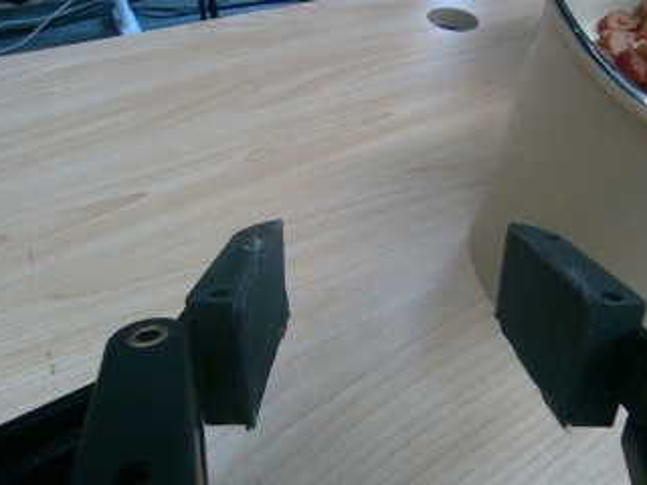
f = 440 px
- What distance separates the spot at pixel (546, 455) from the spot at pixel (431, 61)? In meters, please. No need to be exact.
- 0.31 meters
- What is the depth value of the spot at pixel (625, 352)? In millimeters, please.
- 70 millimeters
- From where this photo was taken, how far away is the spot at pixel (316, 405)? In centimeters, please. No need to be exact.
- 19 centimeters
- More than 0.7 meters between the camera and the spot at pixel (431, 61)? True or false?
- False
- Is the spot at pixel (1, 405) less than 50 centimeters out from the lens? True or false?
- True
